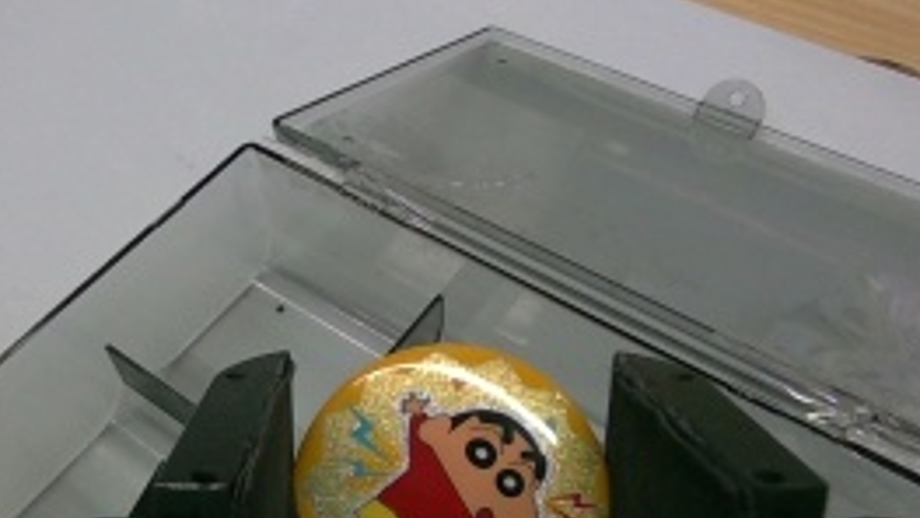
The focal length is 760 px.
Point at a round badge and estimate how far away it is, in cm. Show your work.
Position in the image: (453, 495)
Edges: (299, 505), (606, 505)
Apparent size = 606 - 299 = 307 px
Physical size ≈ 3.6 cm
Distance from the camera = focal length × physical size / apparent size = 760 × 3.6 / 307 = 8.9 cm
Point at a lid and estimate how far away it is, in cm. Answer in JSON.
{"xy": [753, 208], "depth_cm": 22.7}
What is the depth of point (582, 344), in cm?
16.9
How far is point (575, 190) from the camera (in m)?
0.234
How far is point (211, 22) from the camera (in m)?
0.302
